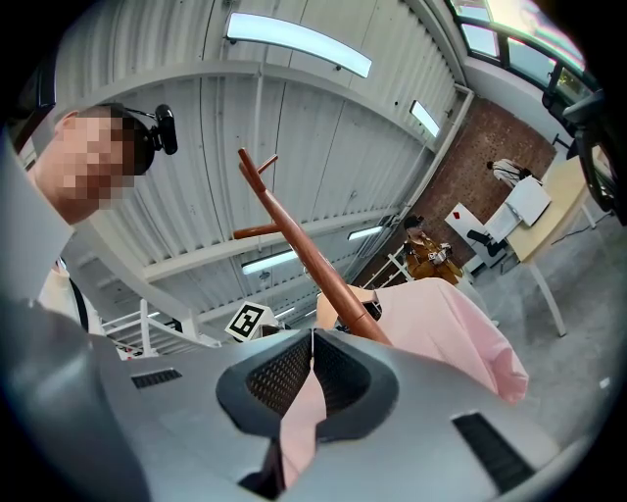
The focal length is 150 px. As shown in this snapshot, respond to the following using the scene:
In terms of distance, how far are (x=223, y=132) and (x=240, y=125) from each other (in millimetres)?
167

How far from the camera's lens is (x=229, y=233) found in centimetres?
191.2

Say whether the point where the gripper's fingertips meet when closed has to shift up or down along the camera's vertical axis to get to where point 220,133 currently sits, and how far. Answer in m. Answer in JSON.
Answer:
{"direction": "up", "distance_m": 1.151}

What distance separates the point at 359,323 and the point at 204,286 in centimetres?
302.8

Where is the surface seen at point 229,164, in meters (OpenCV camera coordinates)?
(-0.846, -0.918, 1.266)

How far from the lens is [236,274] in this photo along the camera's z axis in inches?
102.92

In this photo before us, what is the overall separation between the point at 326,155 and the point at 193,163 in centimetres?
157.8

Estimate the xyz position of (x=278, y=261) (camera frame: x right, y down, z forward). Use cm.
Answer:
(-55.7, 12.0, 239.7)

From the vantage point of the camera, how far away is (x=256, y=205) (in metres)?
1.824

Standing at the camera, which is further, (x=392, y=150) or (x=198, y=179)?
(x=392, y=150)

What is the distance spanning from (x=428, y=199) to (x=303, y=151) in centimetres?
362.0

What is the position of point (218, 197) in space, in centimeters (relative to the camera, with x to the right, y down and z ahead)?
(-106.4, -64.2, 146.5)

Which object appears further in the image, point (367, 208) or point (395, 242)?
point (395, 242)

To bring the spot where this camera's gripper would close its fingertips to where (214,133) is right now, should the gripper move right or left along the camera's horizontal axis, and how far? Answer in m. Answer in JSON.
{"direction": "left", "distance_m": 0.881}

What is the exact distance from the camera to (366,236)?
4.293m

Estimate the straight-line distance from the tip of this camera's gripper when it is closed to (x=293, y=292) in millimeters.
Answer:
4735

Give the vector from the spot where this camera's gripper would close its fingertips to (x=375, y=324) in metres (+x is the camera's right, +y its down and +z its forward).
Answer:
(0.083, 0.031, 0.054)

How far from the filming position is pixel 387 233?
447.3cm

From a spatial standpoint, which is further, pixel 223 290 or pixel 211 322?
pixel 211 322

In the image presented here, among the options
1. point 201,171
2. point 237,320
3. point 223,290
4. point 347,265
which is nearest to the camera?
point 237,320

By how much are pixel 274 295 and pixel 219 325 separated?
1869mm

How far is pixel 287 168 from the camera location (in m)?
1.653

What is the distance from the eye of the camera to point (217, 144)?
105.7 cm

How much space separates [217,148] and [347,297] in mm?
1680

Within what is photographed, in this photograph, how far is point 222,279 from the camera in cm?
251.1

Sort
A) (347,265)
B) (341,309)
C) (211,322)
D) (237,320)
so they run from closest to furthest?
(341,309) < (237,320) < (211,322) < (347,265)

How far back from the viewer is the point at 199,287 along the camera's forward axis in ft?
7.488
